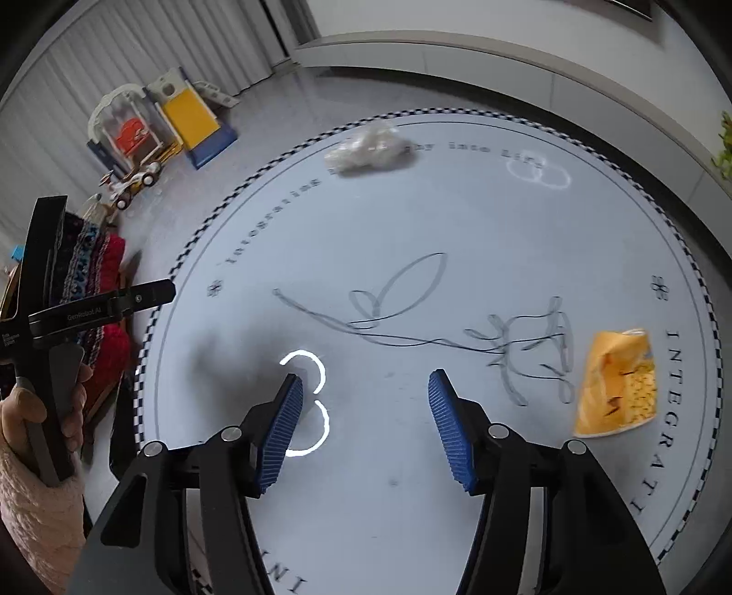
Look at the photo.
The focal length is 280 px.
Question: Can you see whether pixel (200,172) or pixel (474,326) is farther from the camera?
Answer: pixel (200,172)

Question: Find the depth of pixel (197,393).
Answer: 0.248m

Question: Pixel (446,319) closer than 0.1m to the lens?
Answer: nope

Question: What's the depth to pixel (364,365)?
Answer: 0.225m

